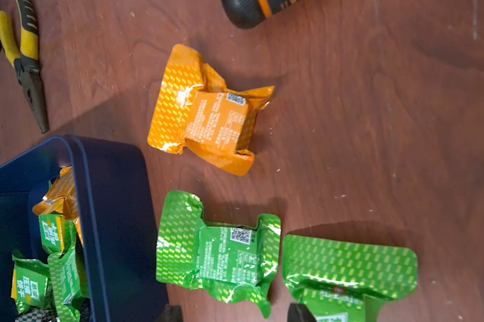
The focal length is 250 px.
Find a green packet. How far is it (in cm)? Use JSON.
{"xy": [222, 258], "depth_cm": 15.7}
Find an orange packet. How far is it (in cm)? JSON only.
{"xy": [205, 115], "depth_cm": 16.4}
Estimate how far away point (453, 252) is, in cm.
12.1
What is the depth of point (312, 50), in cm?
15.1
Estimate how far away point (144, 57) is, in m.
0.215
